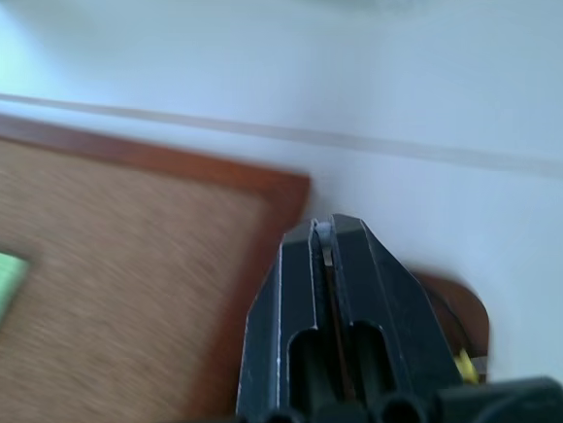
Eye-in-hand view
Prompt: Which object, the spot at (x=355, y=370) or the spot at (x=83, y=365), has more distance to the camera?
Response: The spot at (x=83, y=365).

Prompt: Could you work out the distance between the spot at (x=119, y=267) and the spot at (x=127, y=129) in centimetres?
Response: About 9.9 cm.

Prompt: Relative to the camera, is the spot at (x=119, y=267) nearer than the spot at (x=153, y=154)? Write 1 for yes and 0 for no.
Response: 1

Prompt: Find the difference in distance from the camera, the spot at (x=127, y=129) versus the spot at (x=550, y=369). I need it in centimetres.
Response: About 8.3 cm.

